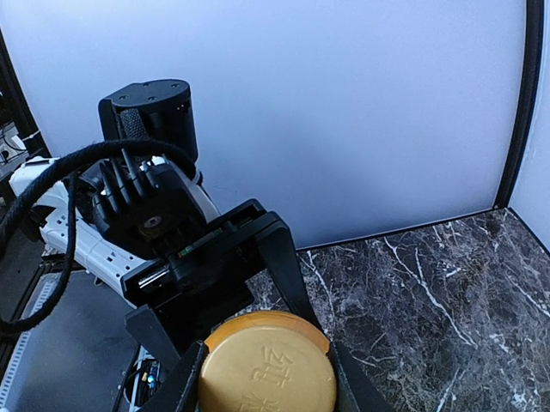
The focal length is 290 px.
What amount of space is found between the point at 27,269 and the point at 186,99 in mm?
2628

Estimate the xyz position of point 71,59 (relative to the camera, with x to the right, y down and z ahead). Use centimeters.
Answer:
(-32.4, -24.4, 37.2)

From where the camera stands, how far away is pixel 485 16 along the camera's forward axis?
1.155ft

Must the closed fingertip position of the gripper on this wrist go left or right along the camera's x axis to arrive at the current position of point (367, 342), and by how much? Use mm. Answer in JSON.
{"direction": "right", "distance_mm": 154}

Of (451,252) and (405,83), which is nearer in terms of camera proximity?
(405,83)

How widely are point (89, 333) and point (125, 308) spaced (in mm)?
98

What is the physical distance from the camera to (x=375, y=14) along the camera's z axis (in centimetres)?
36.8

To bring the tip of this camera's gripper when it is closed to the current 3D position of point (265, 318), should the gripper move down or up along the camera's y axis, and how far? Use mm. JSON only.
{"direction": "up", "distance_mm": 19}

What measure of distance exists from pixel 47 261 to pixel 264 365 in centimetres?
90.3

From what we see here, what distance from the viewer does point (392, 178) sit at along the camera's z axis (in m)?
0.550

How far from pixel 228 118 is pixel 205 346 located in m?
0.423

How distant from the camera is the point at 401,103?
459 millimetres

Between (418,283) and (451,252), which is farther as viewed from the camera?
(451,252)

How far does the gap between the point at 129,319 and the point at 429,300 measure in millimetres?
467

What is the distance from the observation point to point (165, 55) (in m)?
0.393

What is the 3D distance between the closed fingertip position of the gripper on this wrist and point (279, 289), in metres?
0.055

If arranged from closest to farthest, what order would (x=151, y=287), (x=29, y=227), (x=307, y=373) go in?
1. (x=307, y=373)
2. (x=151, y=287)
3. (x=29, y=227)

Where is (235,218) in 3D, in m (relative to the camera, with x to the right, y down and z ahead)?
(-0.019, 0.007, 0.173)

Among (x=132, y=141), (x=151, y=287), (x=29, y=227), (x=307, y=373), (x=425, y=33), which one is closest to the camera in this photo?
(x=307, y=373)

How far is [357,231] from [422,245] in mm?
150

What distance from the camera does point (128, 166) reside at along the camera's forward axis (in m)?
0.098

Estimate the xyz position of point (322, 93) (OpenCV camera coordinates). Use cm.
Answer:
(9.0, -18.2, 44.7)

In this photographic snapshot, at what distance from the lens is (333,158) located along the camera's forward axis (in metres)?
0.517

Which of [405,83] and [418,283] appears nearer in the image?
[405,83]

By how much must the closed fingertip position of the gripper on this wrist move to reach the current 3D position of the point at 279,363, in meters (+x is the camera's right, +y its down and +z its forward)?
(0.003, -0.009, -0.022)

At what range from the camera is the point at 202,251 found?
15.8 centimetres

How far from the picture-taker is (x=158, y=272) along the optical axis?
6.37 inches
